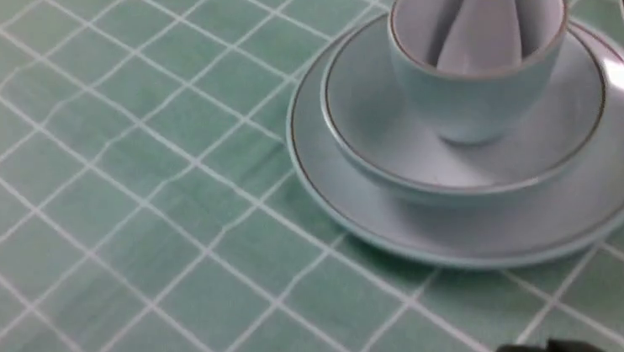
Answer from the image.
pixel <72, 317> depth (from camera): 367 millimeters.
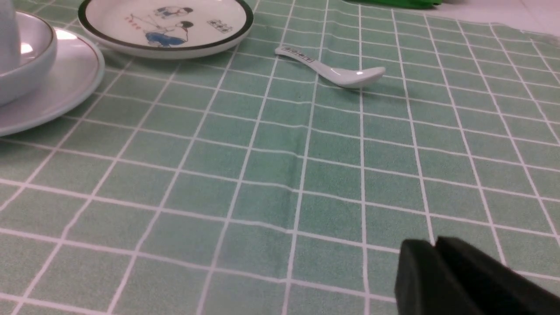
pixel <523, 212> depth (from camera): 322 millimeters.
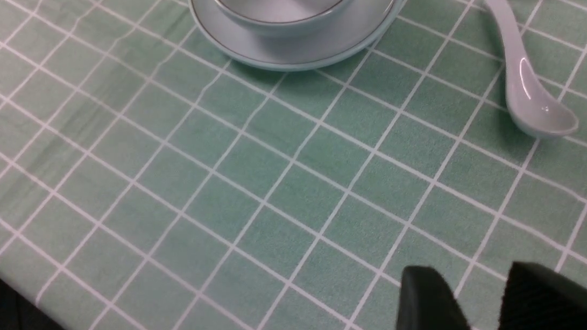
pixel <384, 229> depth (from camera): 346 millimeters.
